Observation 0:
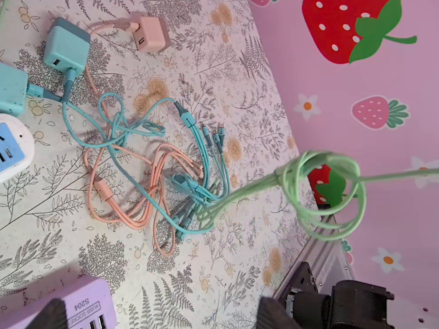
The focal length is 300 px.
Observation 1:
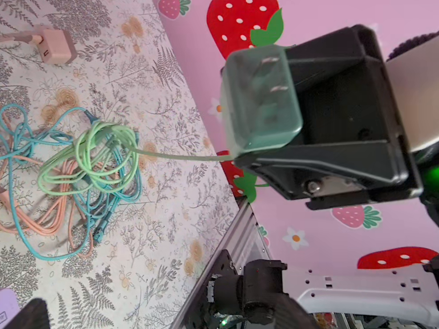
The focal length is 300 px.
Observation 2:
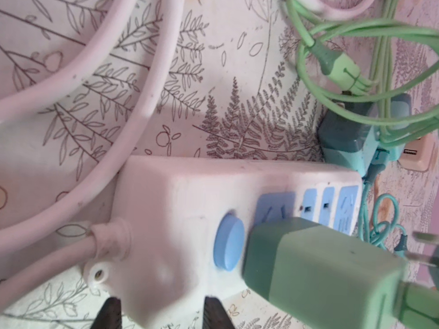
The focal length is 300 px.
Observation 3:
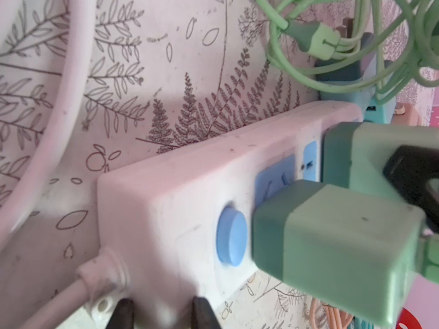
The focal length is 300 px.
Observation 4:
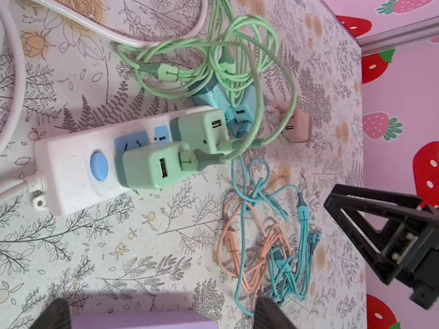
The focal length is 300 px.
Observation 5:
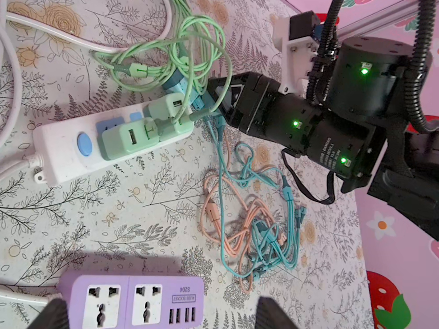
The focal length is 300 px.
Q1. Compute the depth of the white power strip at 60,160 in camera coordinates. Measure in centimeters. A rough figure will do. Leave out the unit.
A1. 24

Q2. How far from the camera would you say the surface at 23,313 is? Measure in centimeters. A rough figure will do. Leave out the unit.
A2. 23

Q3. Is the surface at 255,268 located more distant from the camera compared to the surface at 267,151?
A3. no

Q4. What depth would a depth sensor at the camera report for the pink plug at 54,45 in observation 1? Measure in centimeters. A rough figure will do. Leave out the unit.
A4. 37

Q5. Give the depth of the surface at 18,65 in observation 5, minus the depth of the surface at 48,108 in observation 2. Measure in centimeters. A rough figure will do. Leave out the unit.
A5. 15

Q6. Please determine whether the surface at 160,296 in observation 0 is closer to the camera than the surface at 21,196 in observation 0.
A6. no

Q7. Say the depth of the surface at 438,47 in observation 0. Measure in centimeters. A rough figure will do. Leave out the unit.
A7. 60

